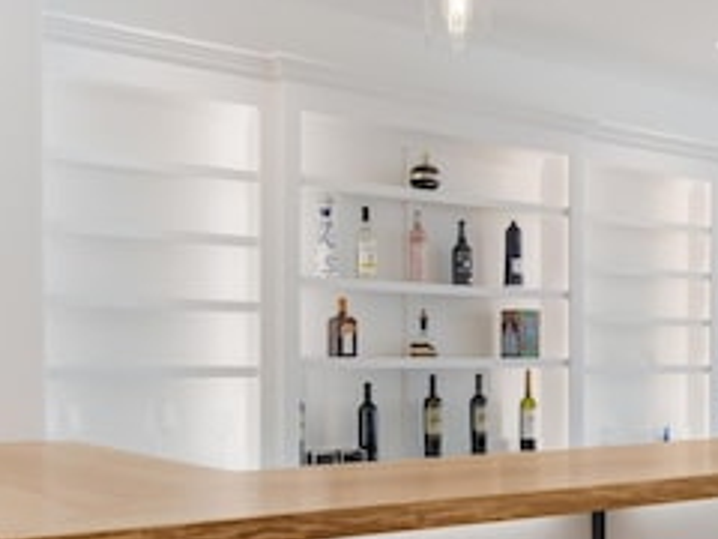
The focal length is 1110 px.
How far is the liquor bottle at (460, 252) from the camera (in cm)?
465.2
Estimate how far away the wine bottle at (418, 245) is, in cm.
456.6
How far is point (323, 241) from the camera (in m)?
4.309
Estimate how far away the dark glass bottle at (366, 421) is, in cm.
439.5
